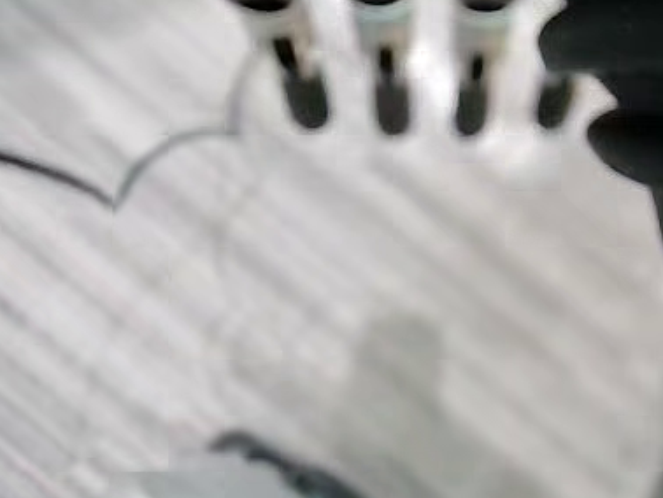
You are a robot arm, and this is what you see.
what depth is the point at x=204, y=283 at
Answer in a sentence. Looking through the camera, the point at x=204, y=283 is about 54.3 centimetres away.
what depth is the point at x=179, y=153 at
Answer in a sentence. Looking through the camera, the point at x=179, y=153 is about 57.3 centimetres away.
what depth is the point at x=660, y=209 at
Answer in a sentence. Looking through the camera, the point at x=660, y=209 is about 7.2 centimetres away.
